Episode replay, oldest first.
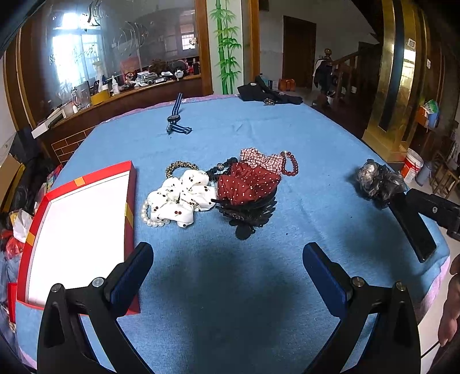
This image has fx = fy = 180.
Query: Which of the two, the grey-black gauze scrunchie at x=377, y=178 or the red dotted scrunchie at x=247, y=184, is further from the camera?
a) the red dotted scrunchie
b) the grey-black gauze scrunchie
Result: b) the grey-black gauze scrunchie
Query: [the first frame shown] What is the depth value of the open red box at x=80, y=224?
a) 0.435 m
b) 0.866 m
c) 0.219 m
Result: c) 0.219 m
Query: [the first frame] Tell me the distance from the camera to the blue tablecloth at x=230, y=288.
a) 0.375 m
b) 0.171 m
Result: b) 0.171 m
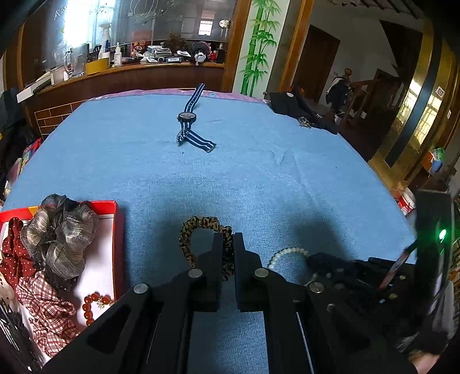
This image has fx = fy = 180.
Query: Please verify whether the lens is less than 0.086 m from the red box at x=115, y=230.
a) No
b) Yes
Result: a) No
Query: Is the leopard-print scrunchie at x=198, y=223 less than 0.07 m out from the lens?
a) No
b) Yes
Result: a) No
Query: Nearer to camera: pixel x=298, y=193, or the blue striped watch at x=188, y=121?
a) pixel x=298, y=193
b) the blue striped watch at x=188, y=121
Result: a) pixel x=298, y=193
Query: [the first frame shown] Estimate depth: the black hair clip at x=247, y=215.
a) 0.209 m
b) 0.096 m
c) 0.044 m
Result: a) 0.209 m
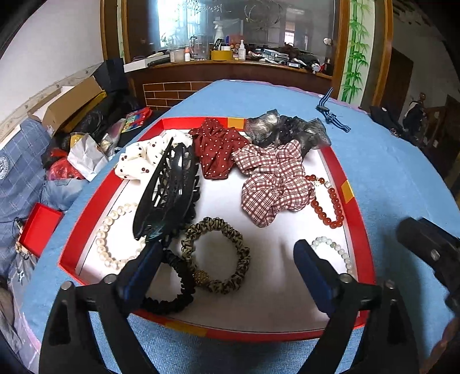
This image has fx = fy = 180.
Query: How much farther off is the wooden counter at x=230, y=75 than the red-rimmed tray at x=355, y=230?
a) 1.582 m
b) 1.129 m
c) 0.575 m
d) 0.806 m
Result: c) 0.575 m
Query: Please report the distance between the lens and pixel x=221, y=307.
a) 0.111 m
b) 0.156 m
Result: a) 0.111 m
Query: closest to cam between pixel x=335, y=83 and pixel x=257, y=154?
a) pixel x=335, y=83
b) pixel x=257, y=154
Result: b) pixel x=257, y=154
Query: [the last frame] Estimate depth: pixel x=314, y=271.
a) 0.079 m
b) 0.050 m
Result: a) 0.079 m
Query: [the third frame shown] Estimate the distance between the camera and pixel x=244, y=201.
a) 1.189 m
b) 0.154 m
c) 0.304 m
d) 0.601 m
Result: b) 0.154 m
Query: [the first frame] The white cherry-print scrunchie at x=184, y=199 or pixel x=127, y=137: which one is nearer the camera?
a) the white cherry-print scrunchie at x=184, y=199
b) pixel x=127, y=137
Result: a) the white cherry-print scrunchie at x=184, y=199
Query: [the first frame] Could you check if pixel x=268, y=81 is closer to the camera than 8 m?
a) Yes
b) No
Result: a) Yes
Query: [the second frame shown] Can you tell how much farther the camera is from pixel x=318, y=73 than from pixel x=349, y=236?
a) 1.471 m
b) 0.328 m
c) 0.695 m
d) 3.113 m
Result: d) 3.113 m
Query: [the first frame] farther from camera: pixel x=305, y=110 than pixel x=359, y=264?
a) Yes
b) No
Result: a) Yes
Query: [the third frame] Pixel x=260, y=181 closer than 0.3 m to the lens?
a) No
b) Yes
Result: b) Yes
